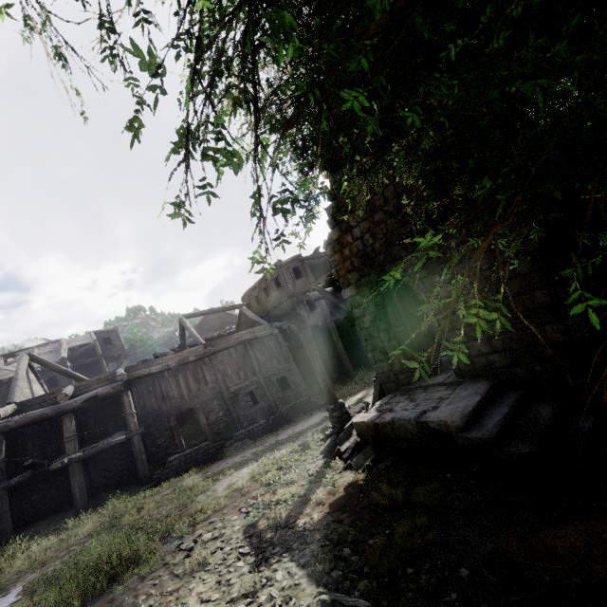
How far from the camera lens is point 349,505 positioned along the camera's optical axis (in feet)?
21.2

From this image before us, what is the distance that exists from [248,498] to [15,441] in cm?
1262

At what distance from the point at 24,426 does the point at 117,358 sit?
75.0ft

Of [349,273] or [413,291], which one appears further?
[413,291]

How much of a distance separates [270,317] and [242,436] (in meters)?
13.3

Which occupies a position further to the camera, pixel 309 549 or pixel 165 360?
pixel 165 360

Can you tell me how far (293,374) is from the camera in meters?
20.8

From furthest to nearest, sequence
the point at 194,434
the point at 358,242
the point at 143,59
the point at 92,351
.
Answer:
the point at 92,351 > the point at 194,434 > the point at 358,242 > the point at 143,59

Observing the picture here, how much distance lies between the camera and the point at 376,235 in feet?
31.7

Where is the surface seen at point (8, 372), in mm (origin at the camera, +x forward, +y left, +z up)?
(24562, 23910, -5565)

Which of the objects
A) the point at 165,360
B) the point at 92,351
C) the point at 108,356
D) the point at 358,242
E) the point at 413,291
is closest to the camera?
the point at 358,242

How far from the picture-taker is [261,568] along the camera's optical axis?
5.30 meters

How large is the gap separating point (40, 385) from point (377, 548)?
78.5 ft

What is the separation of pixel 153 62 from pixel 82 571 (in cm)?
1028

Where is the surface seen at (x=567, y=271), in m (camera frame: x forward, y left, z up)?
(1.15, -1.00, 0.12)

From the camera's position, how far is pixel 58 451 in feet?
46.6

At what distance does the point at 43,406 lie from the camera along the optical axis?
567 inches

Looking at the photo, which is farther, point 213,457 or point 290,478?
point 213,457

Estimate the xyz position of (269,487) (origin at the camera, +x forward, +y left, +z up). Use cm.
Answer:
(877, 97, -530)

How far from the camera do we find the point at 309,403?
17.2 meters

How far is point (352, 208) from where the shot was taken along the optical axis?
33.1ft

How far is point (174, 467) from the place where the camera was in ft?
42.8

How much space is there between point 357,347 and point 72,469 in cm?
2097
